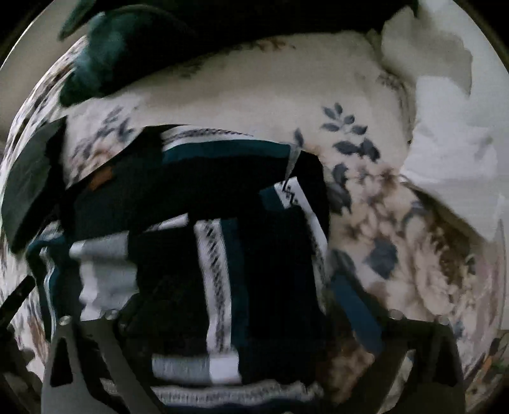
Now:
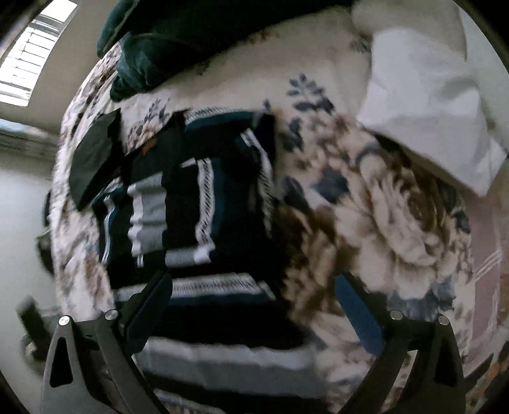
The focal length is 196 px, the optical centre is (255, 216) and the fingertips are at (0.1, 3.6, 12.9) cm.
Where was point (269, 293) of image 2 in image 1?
[320, 391]
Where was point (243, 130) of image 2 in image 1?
[283, 179]
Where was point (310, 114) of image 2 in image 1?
[356, 161]
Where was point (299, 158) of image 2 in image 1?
[348, 223]
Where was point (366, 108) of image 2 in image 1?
[413, 161]
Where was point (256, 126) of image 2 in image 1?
[295, 172]
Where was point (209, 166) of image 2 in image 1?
[217, 233]
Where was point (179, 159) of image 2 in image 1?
[157, 211]
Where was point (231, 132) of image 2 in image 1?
[253, 176]
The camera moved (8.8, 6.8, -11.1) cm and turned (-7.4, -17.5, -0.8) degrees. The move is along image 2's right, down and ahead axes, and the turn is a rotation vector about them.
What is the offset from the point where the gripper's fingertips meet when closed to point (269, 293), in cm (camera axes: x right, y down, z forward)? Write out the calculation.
In image 1: (320, 391)
Lens distortion: too large to triangulate
Estimated depth ≈ 24.6 cm
Right of the camera ≈ 1.9 cm
Down from the camera ≈ 10.3 cm
From the fingertips = (right, down, depth) - fingertips = (1.9, 10.3, 24.6) - (0.1, 3.6, 12.9) = (1.8, 6.7, 11.7) cm
Between the fingers? no
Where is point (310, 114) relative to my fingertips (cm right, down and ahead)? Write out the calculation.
In image 1: (356, 161)
Lens distortion: large, but it has little effect on this depth
Without the rotation = (356, 161) rotated by (7.4, 17.5, 0.8) degrees = (460, 116)
Disparity in x = 460 - 310 = 150 px
Pixels from centre = 460 - 255 = 205 px
Depth = (focal length · move right - pixels from centre · move ahead) / disparity = (196 · 8.8 - 205 · (-11.1)) / 150 = (1724.8 - (-2275.5)) / 150 = 4000.3 / 150 = 26.7 cm
Right of the camera ≈ 8.7 cm
Down from the camera ≈ -15.8 cm
From the fingertips = (right, down, depth) - fingertips = (8.7, -15.8, 26.7) - (0.1, 3.6, 12.9) = (8.6, -19.4, 13.8) cm
Between the fingers? no
